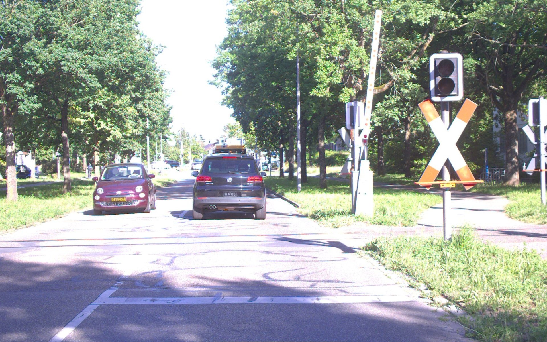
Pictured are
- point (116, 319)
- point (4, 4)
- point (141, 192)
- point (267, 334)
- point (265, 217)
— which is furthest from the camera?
point (4, 4)

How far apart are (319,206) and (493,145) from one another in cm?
4960

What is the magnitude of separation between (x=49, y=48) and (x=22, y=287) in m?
21.9

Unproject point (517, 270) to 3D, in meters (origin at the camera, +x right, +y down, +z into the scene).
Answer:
(2.84, 1.18, 11.31)

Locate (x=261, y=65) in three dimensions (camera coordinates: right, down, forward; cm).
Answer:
(-49, -466, 4482)

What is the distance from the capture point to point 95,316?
9.27 m

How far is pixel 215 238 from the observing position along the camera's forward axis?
18.4 meters

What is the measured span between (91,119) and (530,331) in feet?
167

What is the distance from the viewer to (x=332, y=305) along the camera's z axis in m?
10.1

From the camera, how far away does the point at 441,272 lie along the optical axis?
1164 cm

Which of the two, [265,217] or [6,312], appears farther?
[265,217]

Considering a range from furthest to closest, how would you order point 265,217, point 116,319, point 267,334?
point 265,217
point 116,319
point 267,334

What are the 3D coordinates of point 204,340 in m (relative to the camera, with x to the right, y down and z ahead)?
(-0.55, 1.40, 7.95)

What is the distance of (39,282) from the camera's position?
1240 centimetres

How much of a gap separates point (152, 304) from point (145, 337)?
1864 millimetres

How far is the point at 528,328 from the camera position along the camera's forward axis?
319 inches

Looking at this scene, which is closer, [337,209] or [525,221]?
[525,221]

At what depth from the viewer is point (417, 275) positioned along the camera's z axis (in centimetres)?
1208

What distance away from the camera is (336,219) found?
22.8m

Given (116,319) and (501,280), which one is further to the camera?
(501,280)

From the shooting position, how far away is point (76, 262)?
14.4m

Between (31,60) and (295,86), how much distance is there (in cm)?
1735

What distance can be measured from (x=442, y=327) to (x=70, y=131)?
147 ft
